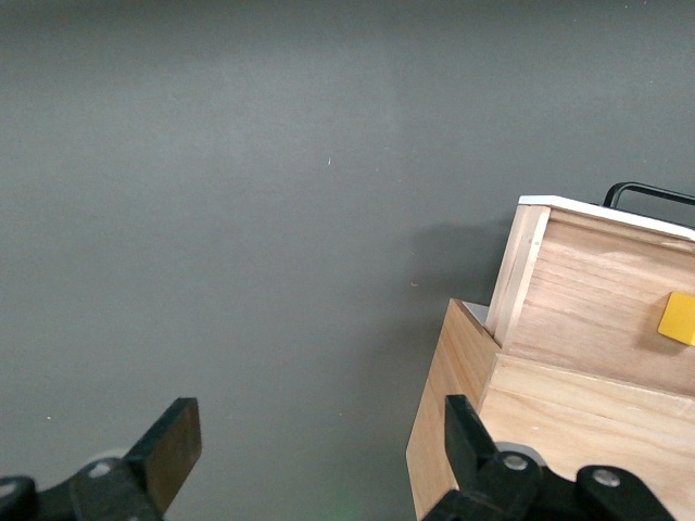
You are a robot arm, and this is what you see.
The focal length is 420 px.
[request] how far till the fingertips are even with the yellow block at (677, 326)
[reply] Approx. 0.266 m
[request] to reach the yellow block at (677, 326) do the jaws go right?
[reply] Yep
